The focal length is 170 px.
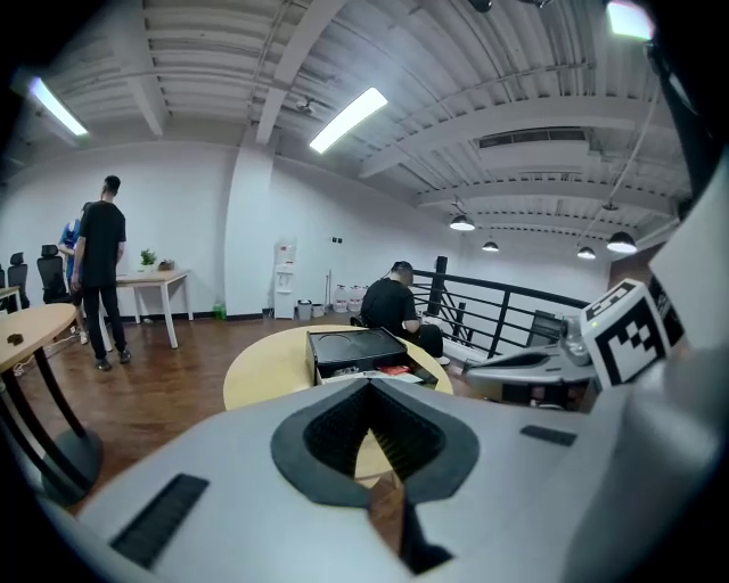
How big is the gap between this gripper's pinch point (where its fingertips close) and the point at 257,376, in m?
0.399

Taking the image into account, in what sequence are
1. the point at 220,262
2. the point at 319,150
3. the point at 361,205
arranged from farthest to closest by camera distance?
the point at 361,205
the point at 220,262
the point at 319,150

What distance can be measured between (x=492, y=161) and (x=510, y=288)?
1805 millimetres

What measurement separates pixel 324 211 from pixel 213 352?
2.701 m

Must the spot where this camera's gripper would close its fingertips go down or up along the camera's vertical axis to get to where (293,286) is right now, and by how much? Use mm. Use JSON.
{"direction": "up", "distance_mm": 165}

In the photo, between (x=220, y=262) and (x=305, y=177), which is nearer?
(x=220, y=262)

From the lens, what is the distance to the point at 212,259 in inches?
78.16

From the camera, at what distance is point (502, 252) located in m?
4.811

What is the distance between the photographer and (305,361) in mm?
456

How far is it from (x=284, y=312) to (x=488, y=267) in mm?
6184

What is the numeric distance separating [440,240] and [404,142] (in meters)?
3.534

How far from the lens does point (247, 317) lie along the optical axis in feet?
7.540

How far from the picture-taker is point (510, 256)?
4640 mm

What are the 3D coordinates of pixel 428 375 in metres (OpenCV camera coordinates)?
(0.143, 0.191, 0.369)

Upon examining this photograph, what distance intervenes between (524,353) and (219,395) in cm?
163.2

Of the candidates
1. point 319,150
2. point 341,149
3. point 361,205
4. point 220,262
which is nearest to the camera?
point 319,150

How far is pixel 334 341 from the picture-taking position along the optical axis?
0.449 m

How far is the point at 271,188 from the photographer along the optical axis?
2261 mm

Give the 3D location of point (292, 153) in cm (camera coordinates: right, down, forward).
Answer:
(-125.9, -234.5, 225.8)

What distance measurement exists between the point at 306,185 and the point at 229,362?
2.835m

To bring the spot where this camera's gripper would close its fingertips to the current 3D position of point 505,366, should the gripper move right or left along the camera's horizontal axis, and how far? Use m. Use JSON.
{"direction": "right", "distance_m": 0.146}

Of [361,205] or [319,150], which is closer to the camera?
[319,150]

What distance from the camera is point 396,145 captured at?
1.929 metres

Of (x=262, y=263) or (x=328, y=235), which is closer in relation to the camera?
(x=262, y=263)

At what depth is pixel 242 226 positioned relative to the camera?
2020 mm

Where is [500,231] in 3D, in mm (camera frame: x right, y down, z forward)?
(4482, -2100, 4794)

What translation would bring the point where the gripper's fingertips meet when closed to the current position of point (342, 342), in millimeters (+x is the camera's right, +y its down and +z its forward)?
(-76, 76, 337)
